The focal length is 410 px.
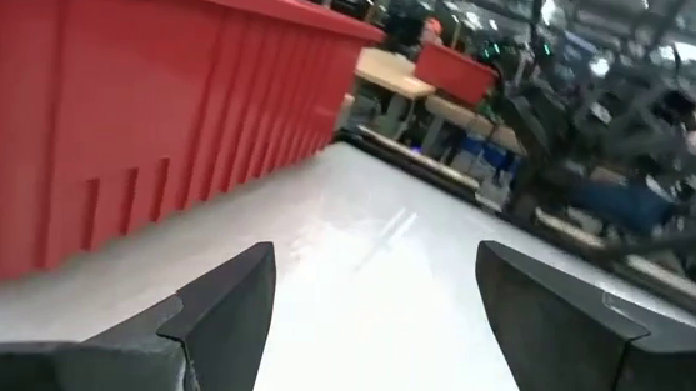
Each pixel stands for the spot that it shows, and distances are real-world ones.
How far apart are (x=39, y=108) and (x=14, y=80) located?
1.8 centimetres

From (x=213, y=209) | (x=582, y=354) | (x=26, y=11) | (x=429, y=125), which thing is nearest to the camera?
(x=582, y=354)

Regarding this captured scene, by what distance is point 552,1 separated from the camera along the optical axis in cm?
490.6

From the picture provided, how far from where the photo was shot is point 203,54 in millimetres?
305

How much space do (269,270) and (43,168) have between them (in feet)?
0.655

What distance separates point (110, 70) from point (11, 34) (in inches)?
2.19

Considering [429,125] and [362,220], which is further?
[429,125]

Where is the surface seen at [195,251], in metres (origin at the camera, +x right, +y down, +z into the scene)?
(-0.141, 0.052, 0.371)

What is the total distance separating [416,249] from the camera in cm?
53.0

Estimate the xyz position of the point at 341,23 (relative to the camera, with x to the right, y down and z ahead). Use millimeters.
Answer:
(-8, -210, 488)

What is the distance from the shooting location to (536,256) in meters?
0.653

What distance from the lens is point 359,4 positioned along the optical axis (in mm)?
4677

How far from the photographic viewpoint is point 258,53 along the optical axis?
37.4cm

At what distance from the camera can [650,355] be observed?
5.5cm

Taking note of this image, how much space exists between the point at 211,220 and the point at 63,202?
0.606 ft

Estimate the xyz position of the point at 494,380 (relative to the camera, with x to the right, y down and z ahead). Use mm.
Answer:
(127, 161, 354)

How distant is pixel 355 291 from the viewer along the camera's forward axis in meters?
0.400

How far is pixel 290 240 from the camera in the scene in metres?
0.446

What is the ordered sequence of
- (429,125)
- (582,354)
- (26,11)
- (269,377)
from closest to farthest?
1. (582,354)
2. (26,11)
3. (269,377)
4. (429,125)

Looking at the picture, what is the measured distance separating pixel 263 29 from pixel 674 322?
1.202 feet

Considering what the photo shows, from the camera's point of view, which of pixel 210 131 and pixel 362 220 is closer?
pixel 210 131

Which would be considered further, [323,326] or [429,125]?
[429,125]

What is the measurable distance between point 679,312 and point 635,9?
546.5 centimetres
